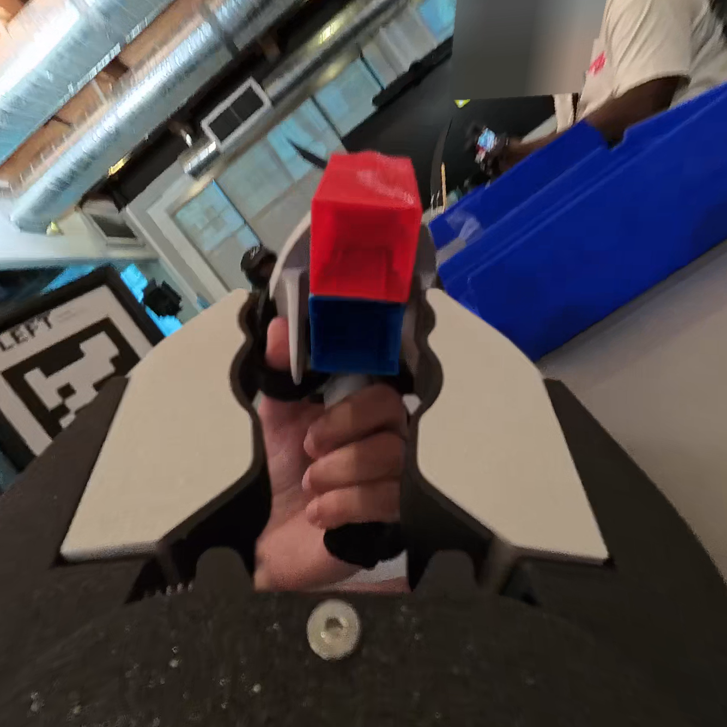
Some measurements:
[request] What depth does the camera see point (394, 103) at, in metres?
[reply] About 3.636 m
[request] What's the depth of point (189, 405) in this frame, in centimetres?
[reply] About 8.3 cm
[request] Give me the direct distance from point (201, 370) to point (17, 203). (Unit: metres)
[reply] About 4.242 m
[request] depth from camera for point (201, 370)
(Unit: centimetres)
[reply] About 9.1 cm
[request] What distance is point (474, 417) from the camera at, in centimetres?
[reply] About 8.5 cm
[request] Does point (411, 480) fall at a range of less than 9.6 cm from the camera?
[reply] Yes
